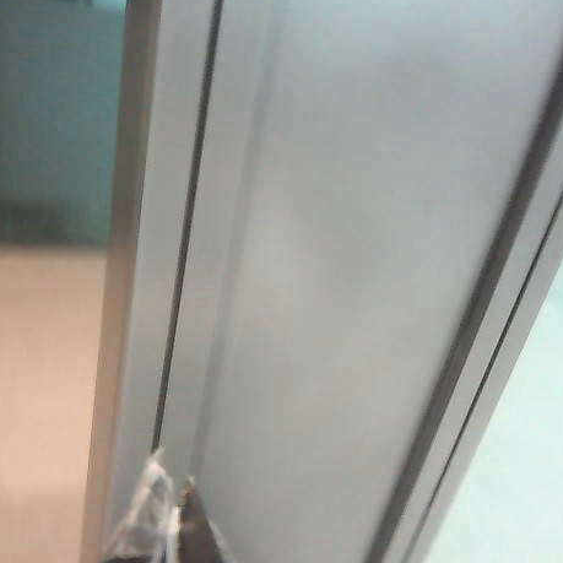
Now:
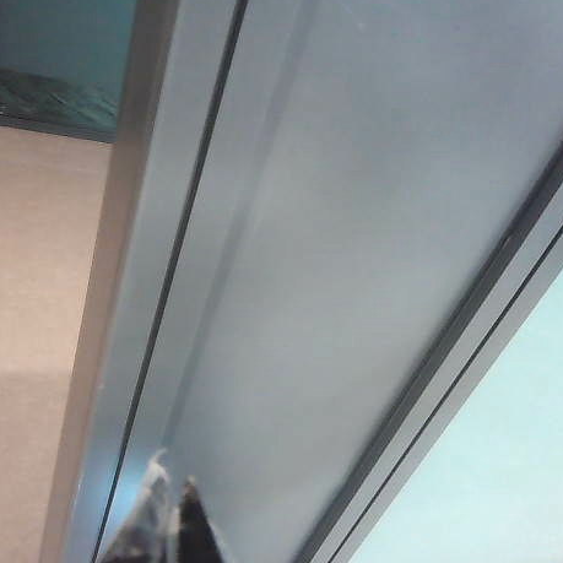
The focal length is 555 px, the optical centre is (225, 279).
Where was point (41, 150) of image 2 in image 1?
[44, 269]
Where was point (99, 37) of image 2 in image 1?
[90, 161]
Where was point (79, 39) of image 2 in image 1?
[71, 165]
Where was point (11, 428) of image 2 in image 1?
[35, 554]
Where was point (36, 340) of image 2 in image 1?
[52, 458]
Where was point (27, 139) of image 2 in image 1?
[31, 261]
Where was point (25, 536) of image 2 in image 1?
out of view
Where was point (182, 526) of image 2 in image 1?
on the gripper
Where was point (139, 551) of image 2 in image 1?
on the gripper
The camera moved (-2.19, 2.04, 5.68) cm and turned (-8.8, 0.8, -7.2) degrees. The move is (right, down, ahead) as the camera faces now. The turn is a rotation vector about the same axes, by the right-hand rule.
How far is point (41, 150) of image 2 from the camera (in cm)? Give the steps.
In image 1: (44, 269)
Lens distortion: small
With the camera's turn undone = (44, 269) rotated by (8.8, -0.8, 7.2) degrees = (40, 159)
Disparity in y = 159 - 150 = 9 px, too small to triangulate
Depth ~ 198.7 cm
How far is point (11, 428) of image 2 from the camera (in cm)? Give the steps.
In image 1: (35, 554)
Lens distortion: small
With the camera's turn undone = (35, 554) rotated by (8.8, -0.8, 7.2) degrees = (11, 431)
Disparity in y = 431 - 428 = 3 px, too small to triangulate
Depth ~ 107.2 cm
